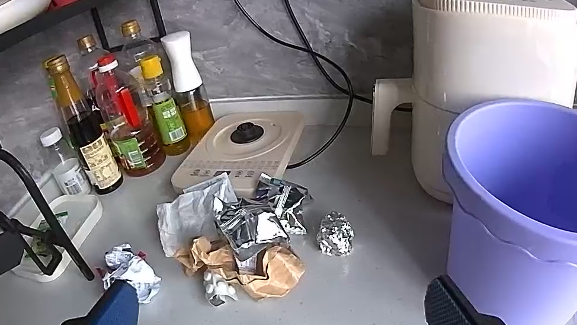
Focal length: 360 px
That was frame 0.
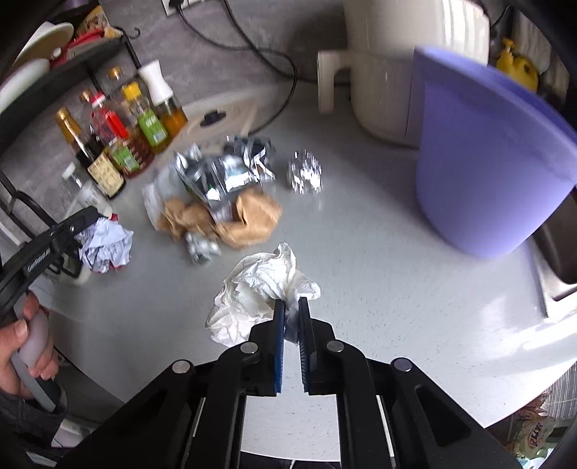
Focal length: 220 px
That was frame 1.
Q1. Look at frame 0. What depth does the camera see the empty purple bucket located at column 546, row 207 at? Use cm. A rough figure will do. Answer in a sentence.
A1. The depth at the empty purple bucket located at column 546, row 207 is 32 centimetres.

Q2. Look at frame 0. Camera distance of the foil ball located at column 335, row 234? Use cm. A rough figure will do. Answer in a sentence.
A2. From the lens, the foil ball located at column 335, row 234 is about 38 centimetres away.

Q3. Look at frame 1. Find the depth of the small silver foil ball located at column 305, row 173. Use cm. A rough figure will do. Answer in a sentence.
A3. The estimated depth of the small silver foil ball located at column 305, row 173 from the camera is 23 centimetres.

